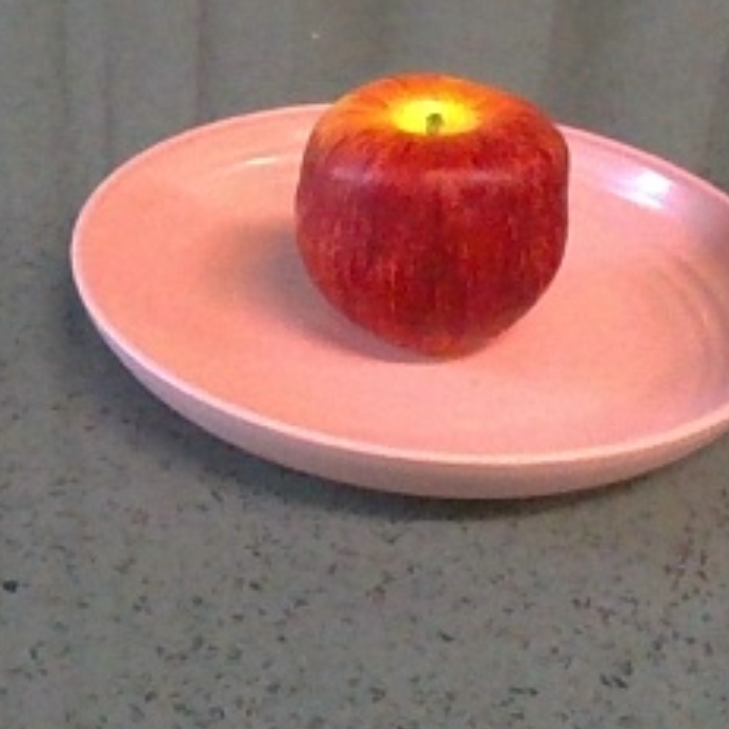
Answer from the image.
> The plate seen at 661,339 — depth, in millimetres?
About 343 mm
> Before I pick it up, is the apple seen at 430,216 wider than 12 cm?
No
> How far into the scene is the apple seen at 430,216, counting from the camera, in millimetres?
About 304 mm
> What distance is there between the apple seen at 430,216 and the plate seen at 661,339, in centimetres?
About 8.6 cm
